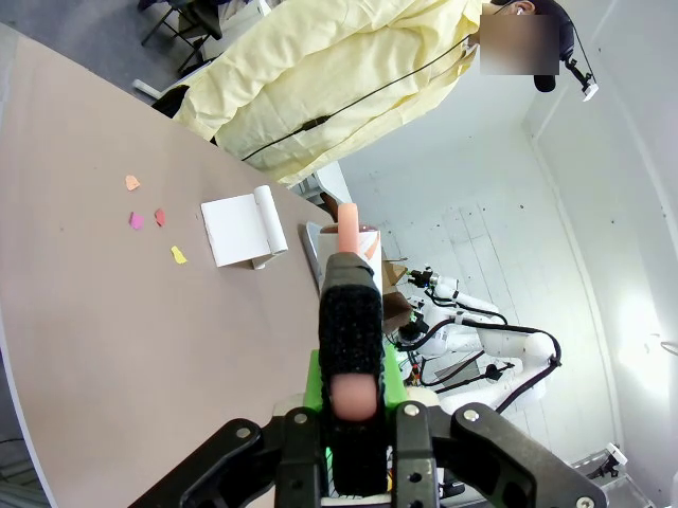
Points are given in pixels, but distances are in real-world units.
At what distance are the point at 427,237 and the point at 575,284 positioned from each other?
65.62 inches

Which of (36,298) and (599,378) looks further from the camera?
(599,378)

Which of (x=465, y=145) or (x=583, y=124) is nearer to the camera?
(x=583, y=124)

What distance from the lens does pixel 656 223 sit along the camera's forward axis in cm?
189.2

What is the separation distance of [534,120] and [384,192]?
1.821 m

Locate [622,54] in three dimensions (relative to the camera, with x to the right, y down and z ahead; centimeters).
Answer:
(163.8, -129.9, 156.8)

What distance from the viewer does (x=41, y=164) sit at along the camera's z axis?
0.274m

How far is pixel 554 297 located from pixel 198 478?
410.4cm

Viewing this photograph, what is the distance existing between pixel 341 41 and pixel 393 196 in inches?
136.81

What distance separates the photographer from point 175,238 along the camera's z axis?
464 mm

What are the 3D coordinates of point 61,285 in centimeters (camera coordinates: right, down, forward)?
(-24.9, 1.0, 27.3)

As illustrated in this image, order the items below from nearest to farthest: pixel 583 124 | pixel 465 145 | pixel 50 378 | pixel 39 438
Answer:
pixel 39 438
pixel 50 378
pixel 583 124
pixel 465 145

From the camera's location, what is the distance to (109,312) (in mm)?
321

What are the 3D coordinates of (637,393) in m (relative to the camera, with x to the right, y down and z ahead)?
(2.608, 1.070, 2.612)

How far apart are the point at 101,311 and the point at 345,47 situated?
2.208ft

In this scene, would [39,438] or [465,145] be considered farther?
[465,145]

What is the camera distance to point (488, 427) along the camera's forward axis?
9.6 centimetres

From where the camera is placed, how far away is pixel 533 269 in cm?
365.0

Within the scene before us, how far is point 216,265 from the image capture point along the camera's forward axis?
1.778 ft

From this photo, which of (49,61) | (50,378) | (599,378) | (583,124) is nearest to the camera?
(50,378)

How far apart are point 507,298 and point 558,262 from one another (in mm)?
673

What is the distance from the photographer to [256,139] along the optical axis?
2.708 feet

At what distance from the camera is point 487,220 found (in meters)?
3.835
